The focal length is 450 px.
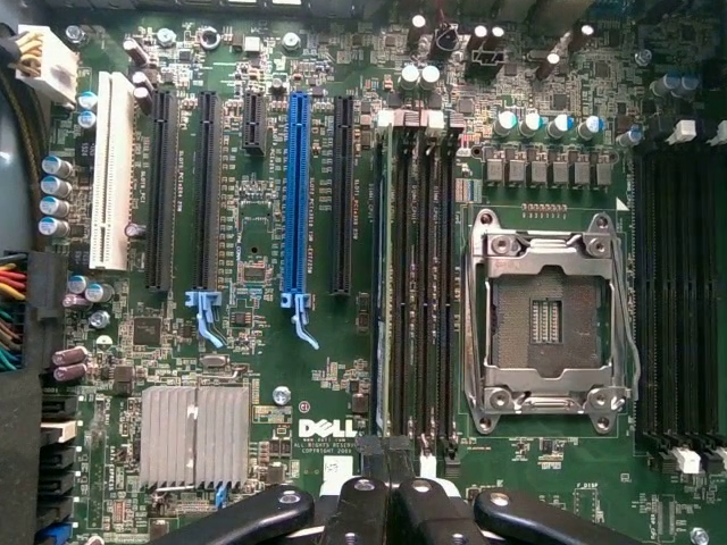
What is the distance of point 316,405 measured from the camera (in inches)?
8.03

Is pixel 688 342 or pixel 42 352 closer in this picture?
pixel 42 352

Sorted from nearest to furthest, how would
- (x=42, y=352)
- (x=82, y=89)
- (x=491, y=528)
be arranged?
(x=491, y=528), (x=42, y=352), (x=82, y=89)

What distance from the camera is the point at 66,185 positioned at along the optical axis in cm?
20.1

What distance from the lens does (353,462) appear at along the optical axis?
20.3 centimetres

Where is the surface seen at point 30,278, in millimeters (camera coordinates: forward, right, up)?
(179, -135, 0)

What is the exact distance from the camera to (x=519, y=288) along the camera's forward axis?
0.207m

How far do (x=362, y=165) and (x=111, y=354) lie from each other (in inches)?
5.67

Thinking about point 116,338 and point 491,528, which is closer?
point 491,528

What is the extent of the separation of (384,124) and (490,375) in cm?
12.1

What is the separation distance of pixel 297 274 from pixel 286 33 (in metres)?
0.116

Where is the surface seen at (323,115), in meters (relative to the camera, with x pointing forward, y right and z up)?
(0.211, -0.019, 0.077)

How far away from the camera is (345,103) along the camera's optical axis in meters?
0.203

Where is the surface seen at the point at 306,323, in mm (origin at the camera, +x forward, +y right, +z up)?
(198, -25, -20)

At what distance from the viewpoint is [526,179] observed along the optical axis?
0.697 ft

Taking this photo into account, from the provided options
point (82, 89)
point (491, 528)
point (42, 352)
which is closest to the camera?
point (491, 528)

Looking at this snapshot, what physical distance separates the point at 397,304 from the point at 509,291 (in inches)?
2.08

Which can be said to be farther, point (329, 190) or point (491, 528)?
point (329, 190)

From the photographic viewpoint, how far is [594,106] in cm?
21.6

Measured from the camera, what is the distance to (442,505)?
0.295 feet

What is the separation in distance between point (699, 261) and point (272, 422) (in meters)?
0.216

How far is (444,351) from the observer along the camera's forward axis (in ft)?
0.668

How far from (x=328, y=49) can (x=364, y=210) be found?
0.080m
